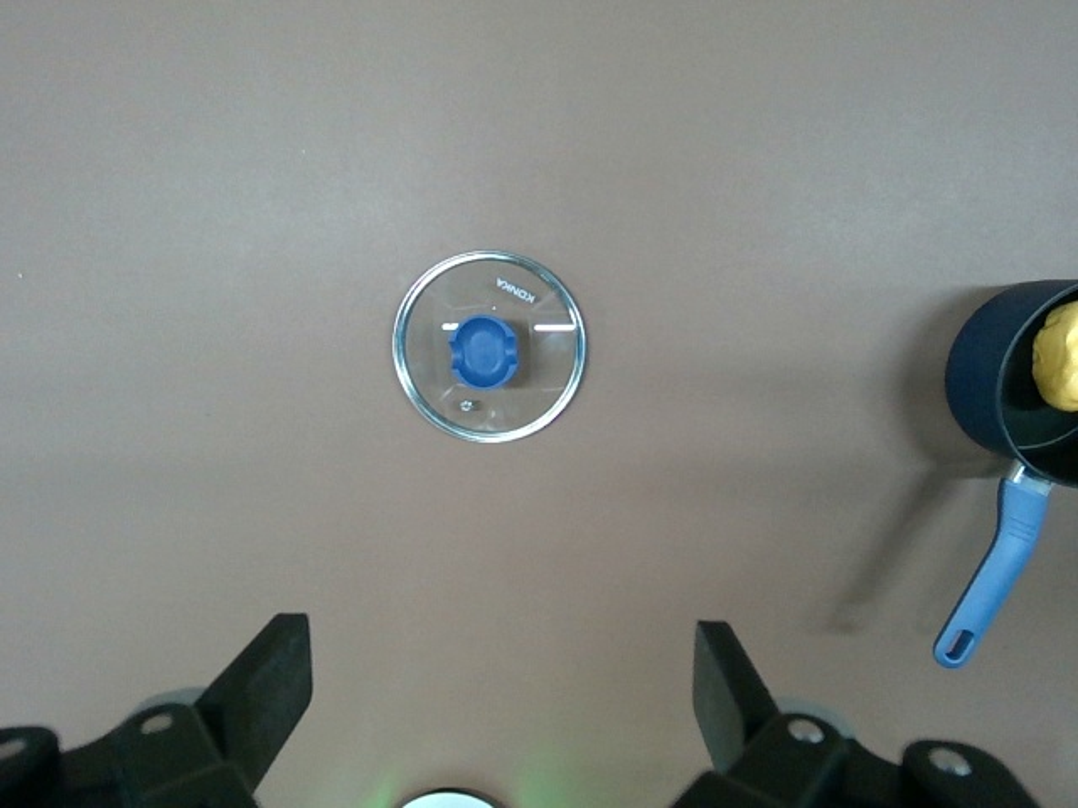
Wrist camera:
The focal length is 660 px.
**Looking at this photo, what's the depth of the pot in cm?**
50

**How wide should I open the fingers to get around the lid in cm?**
17

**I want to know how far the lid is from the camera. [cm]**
54

